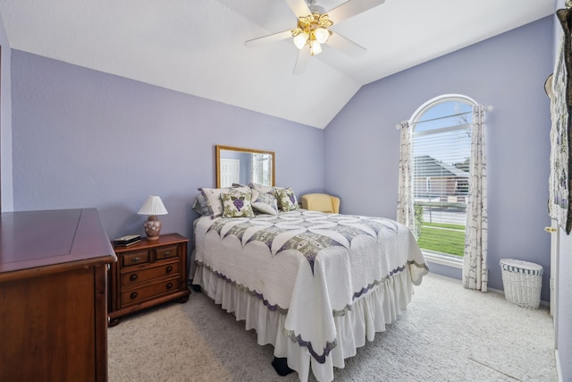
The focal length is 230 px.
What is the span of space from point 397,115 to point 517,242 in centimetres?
223

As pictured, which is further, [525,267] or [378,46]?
[378,46]

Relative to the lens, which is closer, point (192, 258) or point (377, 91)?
point (192, 258)

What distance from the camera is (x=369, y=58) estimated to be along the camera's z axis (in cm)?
318

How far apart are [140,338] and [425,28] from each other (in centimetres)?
415

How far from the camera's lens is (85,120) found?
2268 mm

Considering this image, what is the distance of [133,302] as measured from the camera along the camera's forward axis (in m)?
2.10

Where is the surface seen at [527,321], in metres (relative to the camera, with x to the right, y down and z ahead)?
(2.20, 1.19, 2.06)

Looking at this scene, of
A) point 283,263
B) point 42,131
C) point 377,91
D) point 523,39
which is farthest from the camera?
point 377,91

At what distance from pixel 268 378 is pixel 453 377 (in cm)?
118

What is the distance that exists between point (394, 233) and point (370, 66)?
2.64 meters

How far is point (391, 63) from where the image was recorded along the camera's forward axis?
130 inches

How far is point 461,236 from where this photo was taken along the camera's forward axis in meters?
3.10

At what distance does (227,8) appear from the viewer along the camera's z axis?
7.39 feet

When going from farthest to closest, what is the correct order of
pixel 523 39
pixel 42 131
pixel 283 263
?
pixel 523 39, pixel 42 131, pixel 283 263

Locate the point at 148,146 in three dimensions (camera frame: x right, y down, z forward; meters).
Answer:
(-1.60, -0.52, 2.63)

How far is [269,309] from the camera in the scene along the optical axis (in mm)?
1576

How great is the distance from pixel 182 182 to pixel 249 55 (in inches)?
70.4

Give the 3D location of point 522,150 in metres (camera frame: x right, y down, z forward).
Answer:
(2.64, -0.45, 2.53)

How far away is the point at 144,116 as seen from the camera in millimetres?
2602

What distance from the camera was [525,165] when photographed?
2514 mm

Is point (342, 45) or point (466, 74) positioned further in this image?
point (466, 74)

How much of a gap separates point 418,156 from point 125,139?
396cm
